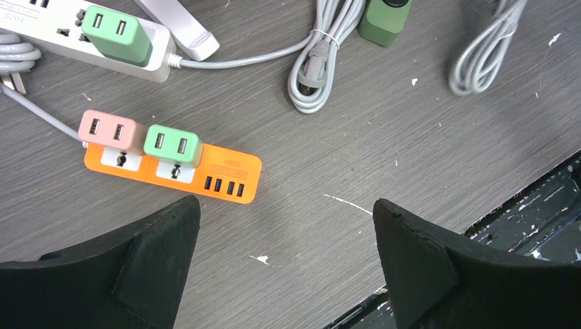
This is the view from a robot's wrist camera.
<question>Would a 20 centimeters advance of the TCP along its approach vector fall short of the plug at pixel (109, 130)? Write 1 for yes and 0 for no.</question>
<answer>0</answer>
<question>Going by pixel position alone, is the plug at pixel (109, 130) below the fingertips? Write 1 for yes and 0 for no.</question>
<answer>0</answer>
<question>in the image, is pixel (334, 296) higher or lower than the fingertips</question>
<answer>lower</answer>
